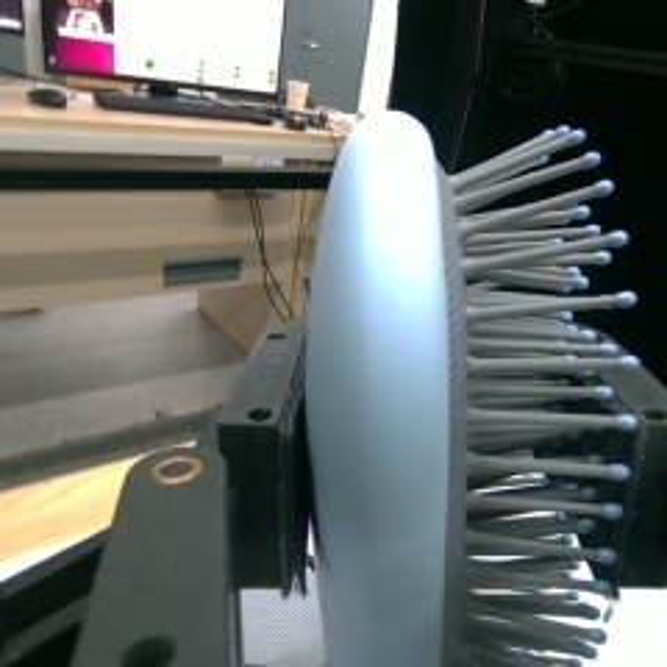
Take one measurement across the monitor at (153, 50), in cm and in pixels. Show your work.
Physical size ≈ 60.7 cm
Edge pixels: (45, 50), (282, 50)
Apparent size = 282 - 45 = 237 px
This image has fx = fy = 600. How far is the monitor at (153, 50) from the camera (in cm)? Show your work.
Depth = focal length * physical size / apparent size = 600 * 60.7 / 237 = 153.7 cm
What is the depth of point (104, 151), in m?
1.236
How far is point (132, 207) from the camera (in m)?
1.363
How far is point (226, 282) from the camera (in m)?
1.609
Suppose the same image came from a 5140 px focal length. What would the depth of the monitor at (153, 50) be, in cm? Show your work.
Depth = focal length * physical size / apparent size = 5140 * 60.7 / 237 = 1316.4 cm
